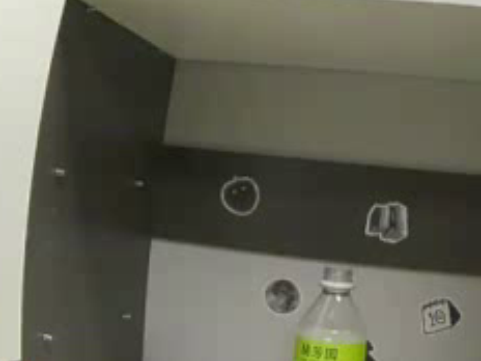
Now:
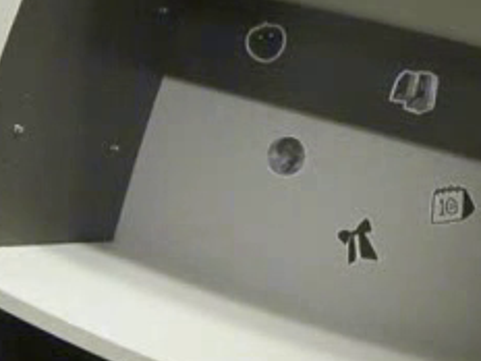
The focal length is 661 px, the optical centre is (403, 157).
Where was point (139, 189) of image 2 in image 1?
[155, 347]
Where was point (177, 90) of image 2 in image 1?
[167, 251]
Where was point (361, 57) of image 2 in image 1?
[331, 197]
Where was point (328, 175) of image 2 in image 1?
[323, 307]
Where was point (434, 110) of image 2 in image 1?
[408, 237]
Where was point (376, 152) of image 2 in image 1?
[362, 281]
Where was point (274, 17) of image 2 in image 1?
[243, 170]
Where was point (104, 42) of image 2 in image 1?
[94, 220]
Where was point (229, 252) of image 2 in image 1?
out of view
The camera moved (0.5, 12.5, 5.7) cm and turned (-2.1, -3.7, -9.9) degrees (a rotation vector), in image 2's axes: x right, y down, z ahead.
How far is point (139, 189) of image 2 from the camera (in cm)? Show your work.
Match in image 1: (155, 347)
Lens distortion: too large to triangulate
Depth by eye ≈ 67.2 cm
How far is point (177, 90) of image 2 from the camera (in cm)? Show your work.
Match in image 1: (167, 251)
Lens distortion: too large to triangulate
Depth by eye ≈ 67.4 cm
